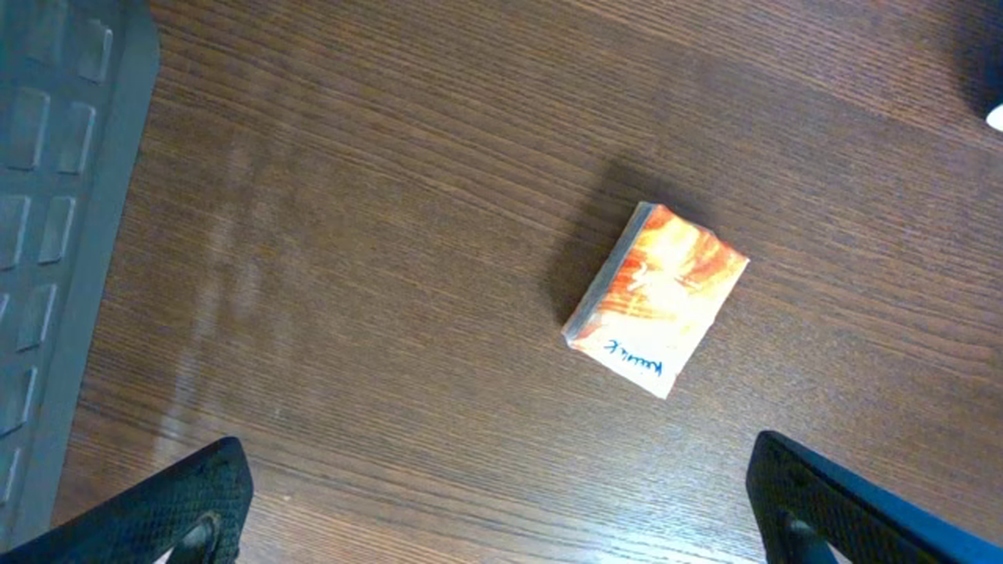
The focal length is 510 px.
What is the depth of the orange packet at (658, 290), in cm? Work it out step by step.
Actual size ≈ 7.3 cm
Edges: (611, 369), (698, 225)
Size in the image = sqrt((698 - 611)^2 + (369 - 225)^2) = 168 px
Depth = focal length * actual size / size in the image = 510 * 7.3 / 168 = 22.2 cm
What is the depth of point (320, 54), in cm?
24.2
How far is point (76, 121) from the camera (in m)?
0.193
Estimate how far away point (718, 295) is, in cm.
22.3
